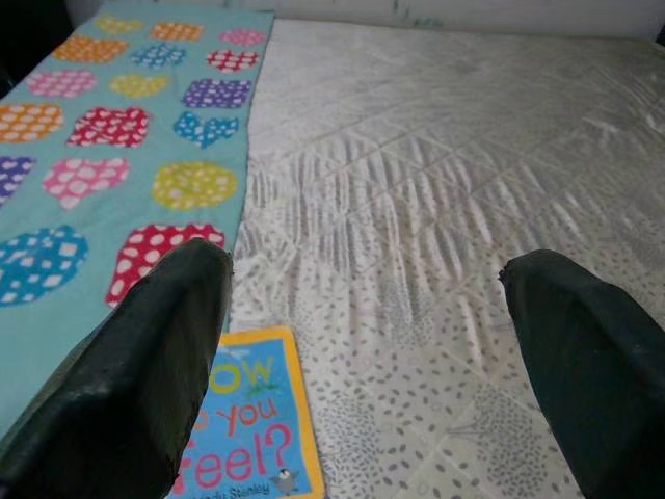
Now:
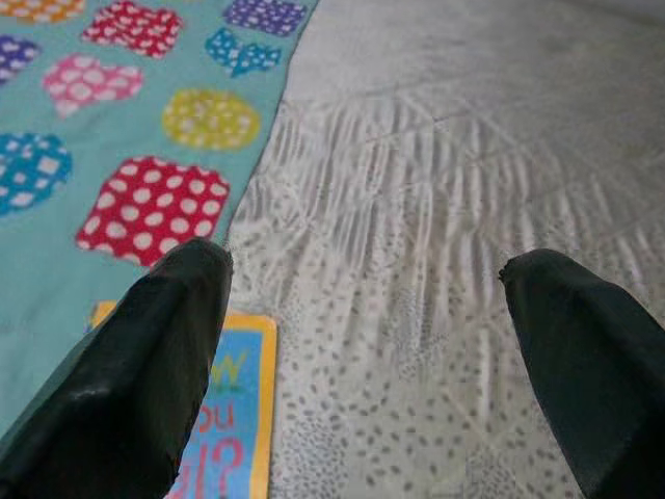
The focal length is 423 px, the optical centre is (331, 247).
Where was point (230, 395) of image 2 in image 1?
[267, 392]
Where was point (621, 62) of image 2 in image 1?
[521, 70]
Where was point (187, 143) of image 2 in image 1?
[179, 208]
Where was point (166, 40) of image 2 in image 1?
[139, 131]
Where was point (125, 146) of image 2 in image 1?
[128, 221]
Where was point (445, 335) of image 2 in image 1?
[431, 307]
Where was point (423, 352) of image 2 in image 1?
[417, 324]
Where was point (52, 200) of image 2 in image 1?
[78, 275]
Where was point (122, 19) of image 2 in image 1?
[97, 123]
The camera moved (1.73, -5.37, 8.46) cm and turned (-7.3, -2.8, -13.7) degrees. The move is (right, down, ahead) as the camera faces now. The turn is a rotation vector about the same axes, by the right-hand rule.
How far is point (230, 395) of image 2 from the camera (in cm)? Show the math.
Match in image 1: (267, 392)
Lens distortion: small
With the camera's turn undone = (267, 392) rotated by (7.3, 2.8, 13.7) degrees = (265, 318)
Shift in y = 318 - 395 = -77 px
Pixels from centre = 318 - 247 = 71 px
Depth = (focal length * move down - pixels from centre * move ahead) / shift = (423 * (-5.37) - 71 * 8.46) / (-77) = (-2271.51 - 600.66) / (-77) = -2872.17 / (-77) = 37.3 cm
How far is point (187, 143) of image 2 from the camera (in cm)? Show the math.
Match in image 1: (179, 208)
Lens distortion: small
With the camera's turn undone = (179, 208) rotated by (7.3, 2.8, 13.7) degrees = (218, 121)
Shift in x = 218 - 187 = 31 px
Pixels from centre = 218 - 331 = -113 px
Depth = (focal length * move right - pixels from centre * move ahead) / shift = (423 * 1.73 - (-113) * 8.46) / 31 = (731.79 - (-955.98)) / 31 = 1687.77 / 31 = 54.4 cm
